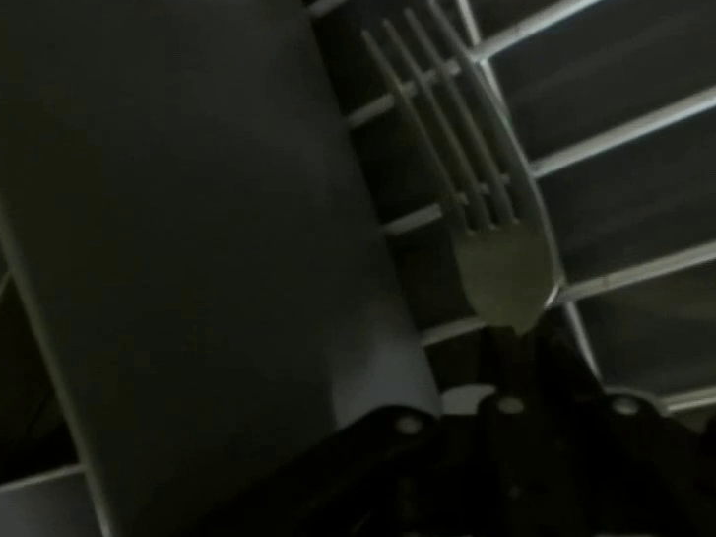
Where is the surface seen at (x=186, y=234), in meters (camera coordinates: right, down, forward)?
(-0.029, -0.006, 0.126)

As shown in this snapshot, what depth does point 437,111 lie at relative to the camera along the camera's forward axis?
182 mm

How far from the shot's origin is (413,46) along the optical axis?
18.8 centimetres

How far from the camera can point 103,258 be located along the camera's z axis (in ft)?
0.356

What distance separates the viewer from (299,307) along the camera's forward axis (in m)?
0.149

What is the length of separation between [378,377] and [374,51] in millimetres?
84

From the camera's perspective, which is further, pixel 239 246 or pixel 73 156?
pixel 239 246

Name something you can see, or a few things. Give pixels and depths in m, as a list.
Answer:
- silver fork (506, 272): 0.177 m

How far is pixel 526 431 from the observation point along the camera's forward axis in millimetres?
115

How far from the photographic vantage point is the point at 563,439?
133mm

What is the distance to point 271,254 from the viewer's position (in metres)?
0.146

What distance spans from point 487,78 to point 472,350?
0.231ft

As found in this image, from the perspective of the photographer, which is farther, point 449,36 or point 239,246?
point 449,36

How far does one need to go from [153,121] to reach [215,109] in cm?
2.0

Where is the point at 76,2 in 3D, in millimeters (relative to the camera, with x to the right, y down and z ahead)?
(-45, -42, 120)

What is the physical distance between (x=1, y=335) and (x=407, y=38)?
0.118 metres

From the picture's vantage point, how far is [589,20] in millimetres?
172
